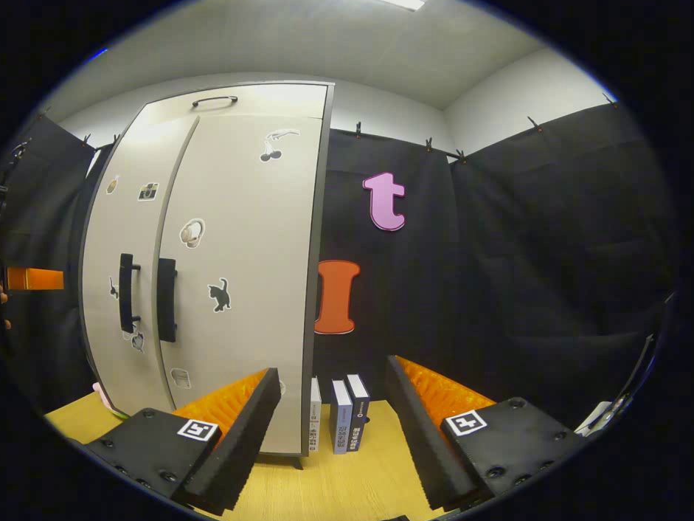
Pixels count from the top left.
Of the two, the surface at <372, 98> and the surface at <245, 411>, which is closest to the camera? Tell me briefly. The surface at <245, 411> is nearer the lens.
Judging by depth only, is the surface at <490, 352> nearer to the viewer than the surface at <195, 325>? no
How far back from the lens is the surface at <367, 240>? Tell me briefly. About 37.6 inches from the camera.
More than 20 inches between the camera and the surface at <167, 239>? no
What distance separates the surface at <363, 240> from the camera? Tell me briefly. Its depth is about 37.4 inches.
